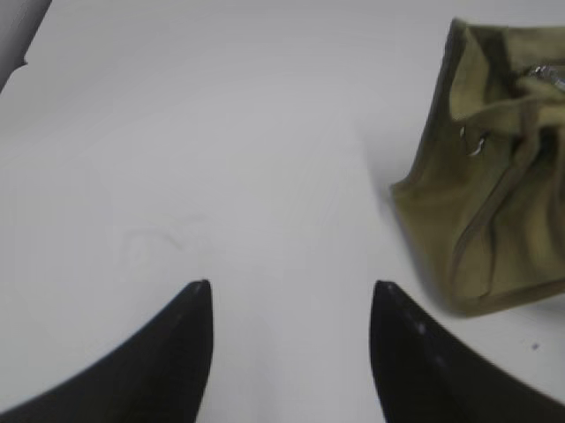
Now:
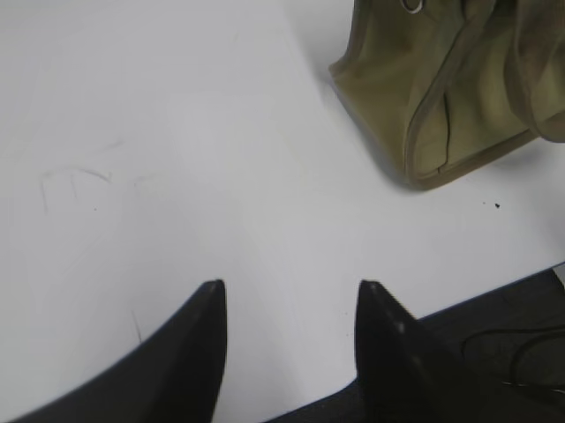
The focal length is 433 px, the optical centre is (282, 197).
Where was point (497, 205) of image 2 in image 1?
[535, 347]
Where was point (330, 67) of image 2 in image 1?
[390, 186]
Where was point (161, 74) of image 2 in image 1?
[245, 168]
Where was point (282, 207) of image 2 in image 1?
[325, 300]
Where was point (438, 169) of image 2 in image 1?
[480, 298]
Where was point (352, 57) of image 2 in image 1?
[411, 182]
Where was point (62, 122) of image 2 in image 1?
[155, 191]
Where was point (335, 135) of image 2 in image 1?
[386, 247]
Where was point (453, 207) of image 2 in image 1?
[491, 338]
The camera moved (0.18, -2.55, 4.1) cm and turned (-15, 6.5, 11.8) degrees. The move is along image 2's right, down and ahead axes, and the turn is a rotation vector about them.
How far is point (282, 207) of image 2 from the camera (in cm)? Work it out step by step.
Match in image 1: (325, 300)
Lens distortion: small
Without the rotation = (325, 300) rotated by (15, -6.5, -11.8) degrees = (283, 180)
Parallax in y = 180 − 207 = -27 px
Pixels from centre = 180 − 197 = -17 px
Depth = (focal length × move down − pixels from centre × move ahead) ÷ parallax = (433 × (-2.55) − (-17) × 4.1) ÷ (-27) = (-1104.15 − (-69.7)) ÷ (-27) = -1034.45 ÷ (-27) = 38.3 cm
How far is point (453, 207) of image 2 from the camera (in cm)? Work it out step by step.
Match in image 1: (491, 338)
Lens distortion: small
Without the rotation = (491, 338) rotated by (15, -6.5, -11.8) degrees = (438, 180)
Parallax in y = 180 − 207 = -27 px
Pixels from centre = 180 − 197 = -17 px
Depth = (focal length × move down − pixels from centre × move ahead) ÷ parallax = (433 × (-2.55) − (-17) × 4.1) ÷ (-27) = (-1104.15 − (-69.7)) ÷ (-27) = -1034.45 ÷ (-27) = 38.3 cm
